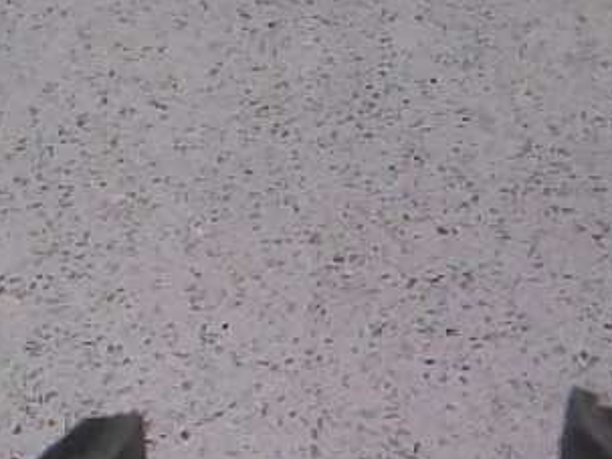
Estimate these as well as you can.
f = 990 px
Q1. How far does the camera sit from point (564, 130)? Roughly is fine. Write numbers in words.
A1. Thirty-one centimetres.

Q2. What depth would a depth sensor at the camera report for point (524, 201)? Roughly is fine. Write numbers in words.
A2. Twenty-nine centimetres.

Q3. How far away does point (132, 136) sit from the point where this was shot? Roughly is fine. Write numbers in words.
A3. Thirty-one centimetres.

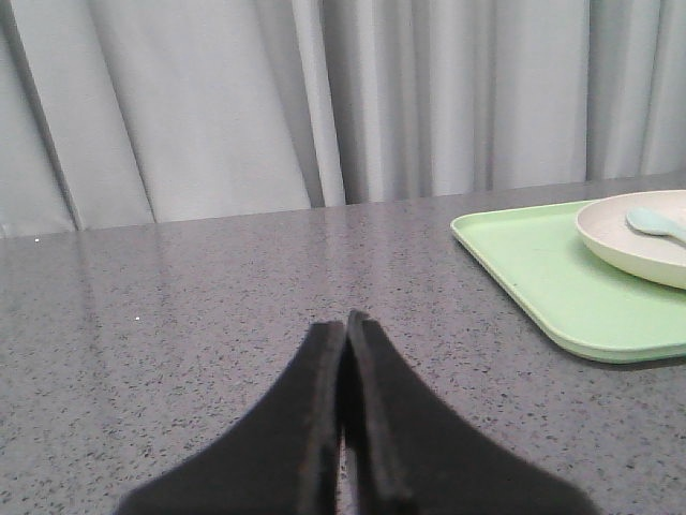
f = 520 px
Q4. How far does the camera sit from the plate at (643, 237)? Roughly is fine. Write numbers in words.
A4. Forty-five centimetres.

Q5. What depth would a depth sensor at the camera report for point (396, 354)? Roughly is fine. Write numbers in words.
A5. Ten centimetres.

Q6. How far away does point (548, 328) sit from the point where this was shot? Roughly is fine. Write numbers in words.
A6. Thirty centimetres.

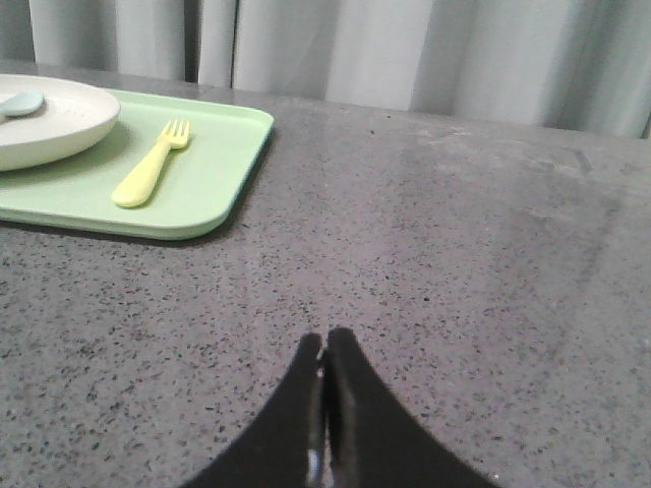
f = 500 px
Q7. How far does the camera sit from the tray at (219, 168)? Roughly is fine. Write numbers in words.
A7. Forty centimetres.

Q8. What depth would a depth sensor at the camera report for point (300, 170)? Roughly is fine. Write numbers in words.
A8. Forty-two centimetres.

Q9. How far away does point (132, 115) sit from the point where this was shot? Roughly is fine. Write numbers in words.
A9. Fifty centimetres.

